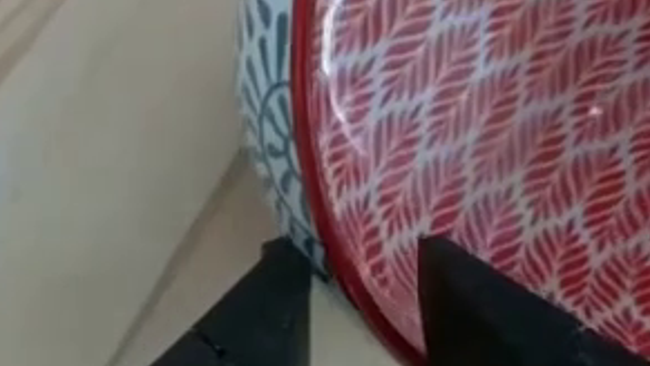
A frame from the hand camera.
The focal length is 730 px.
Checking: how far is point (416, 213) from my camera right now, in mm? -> 125
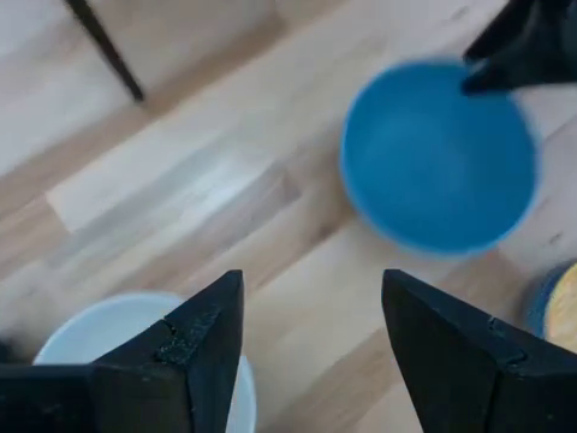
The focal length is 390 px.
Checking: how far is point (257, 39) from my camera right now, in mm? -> 371
